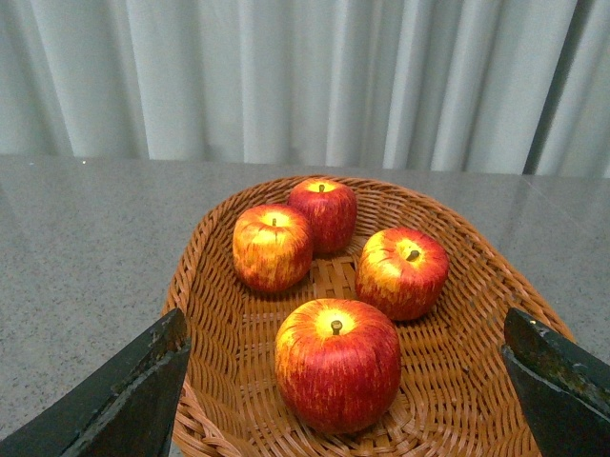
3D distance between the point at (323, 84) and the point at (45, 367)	53.2 centimeters
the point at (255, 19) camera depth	54.6 centimeters
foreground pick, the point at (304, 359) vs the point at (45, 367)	the point at (304, 359)
